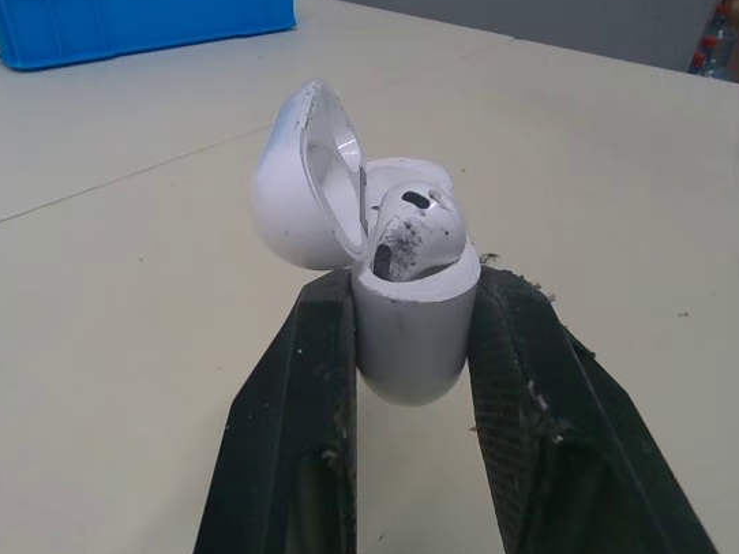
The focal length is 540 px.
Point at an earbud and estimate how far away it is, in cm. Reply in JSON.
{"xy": [419, 231], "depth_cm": 7.6}
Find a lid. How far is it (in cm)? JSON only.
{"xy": [310, 176], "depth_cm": 7.5}
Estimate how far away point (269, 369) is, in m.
0.067
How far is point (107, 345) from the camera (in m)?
0.184
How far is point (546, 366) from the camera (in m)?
0.066
